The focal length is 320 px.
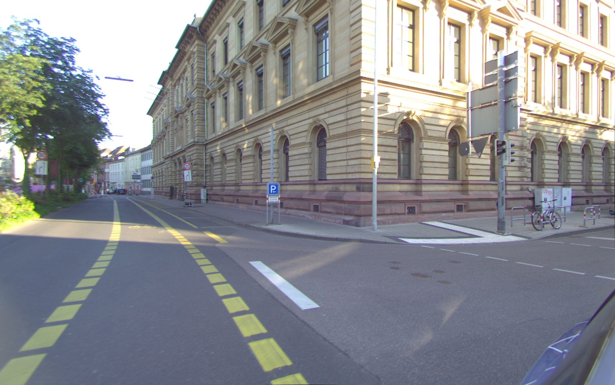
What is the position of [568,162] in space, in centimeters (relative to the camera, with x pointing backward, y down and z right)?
(-2058, -166, 1717)

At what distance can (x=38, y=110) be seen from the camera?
16507 mm

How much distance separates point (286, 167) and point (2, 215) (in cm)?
1256

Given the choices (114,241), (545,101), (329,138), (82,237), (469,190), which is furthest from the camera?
(545,101)

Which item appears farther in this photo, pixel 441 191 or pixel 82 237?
pixel 441 191

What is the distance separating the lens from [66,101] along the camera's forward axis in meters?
17.2

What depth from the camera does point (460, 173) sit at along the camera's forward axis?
1568 centimetres

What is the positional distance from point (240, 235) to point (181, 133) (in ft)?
98.3

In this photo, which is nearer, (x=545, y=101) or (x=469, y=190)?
(x=469, y=190)

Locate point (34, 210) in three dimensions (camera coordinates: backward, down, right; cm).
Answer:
(-1611, 105, -1365)

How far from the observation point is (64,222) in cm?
1393

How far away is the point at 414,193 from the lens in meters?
13.9

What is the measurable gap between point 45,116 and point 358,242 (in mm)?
17317

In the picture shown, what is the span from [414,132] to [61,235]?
13.9 metres

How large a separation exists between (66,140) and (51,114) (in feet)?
47.9

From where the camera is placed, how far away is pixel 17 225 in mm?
12090

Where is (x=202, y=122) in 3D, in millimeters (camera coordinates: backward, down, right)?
(-31026, -6226, -9819)

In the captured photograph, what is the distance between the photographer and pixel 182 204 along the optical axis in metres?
29.7

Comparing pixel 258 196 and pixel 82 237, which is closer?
pixel 82 237

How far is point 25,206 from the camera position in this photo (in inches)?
596

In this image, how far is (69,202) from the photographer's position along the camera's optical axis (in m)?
27.3

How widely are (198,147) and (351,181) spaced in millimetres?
21836

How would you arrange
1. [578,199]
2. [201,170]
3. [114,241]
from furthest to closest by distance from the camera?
1. [201,170]
2. [578,199]
3. [114,241]
